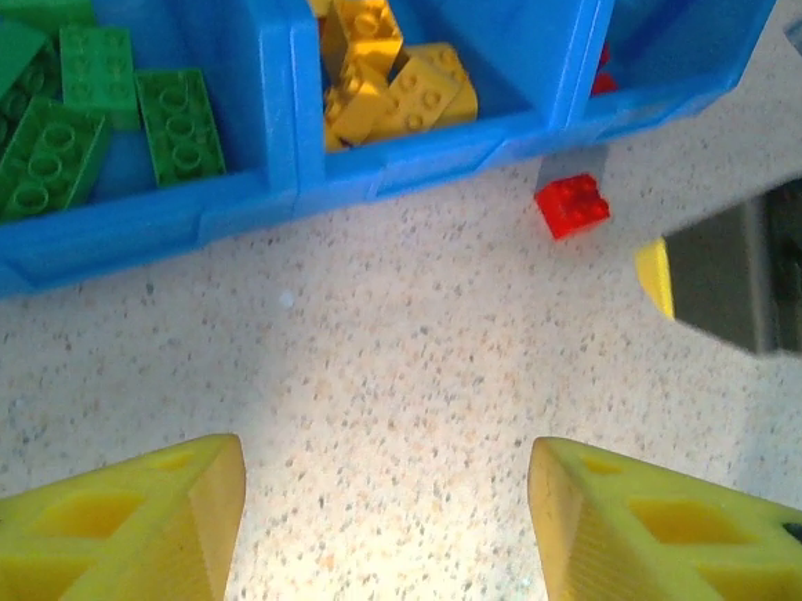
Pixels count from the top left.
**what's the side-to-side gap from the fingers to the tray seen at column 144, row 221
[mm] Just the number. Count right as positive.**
-93

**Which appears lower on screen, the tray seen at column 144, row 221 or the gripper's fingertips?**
the gripper's fingertips

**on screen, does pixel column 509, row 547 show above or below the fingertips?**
below

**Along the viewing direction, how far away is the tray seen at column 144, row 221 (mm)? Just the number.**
204

